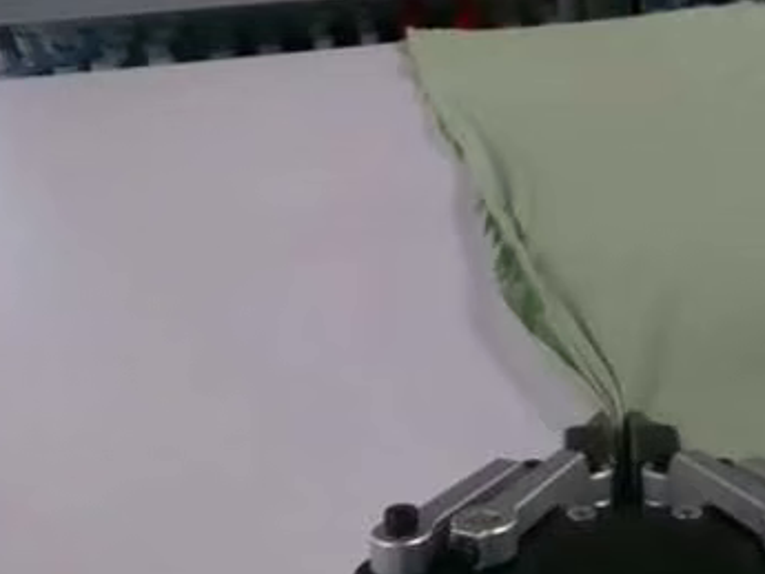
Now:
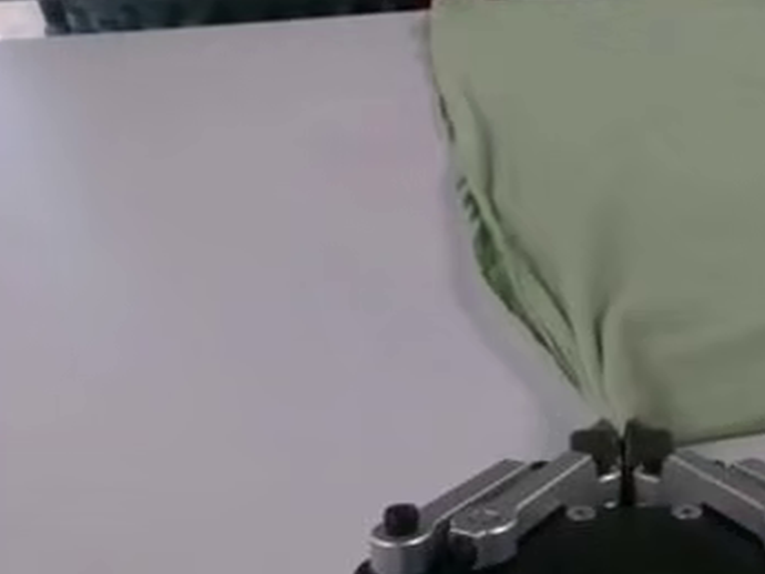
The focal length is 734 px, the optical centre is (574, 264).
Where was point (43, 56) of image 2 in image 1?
[2, 100]
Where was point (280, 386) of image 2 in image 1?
[340, 533]
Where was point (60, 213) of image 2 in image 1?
[38, 300]
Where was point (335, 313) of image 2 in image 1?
[393, 424]
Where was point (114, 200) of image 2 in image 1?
[102, 280]
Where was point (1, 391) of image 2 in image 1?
out of view
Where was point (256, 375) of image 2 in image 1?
[307, 518]
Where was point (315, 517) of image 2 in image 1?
out of view
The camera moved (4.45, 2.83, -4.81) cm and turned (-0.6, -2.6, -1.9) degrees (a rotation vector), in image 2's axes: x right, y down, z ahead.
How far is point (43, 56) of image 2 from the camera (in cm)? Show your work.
In image 1: (2, 100)
Lens distortion: too large to triangulate
Estimated depth: about 49.5 cm
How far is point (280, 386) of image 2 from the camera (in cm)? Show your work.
In image 1: (340, 533)
Lens distortion: small
With the camera's turn undone = (340, 533) rotated by (0.6, 2.6, 1.9) degrees = (369, 514)
Parallax in y = 514 - 386 = 128 px
Pixels from centre = 514 - 264 = 250 px
Depth = (focal length * move down - pixels from centre * move ahead) / parallax = (734 * 2.83 - 250 * (-4.81)) / 128 = (2077.22 - (-1202.5)) / 128 = 3279.72 / 128 = 25.6 cm
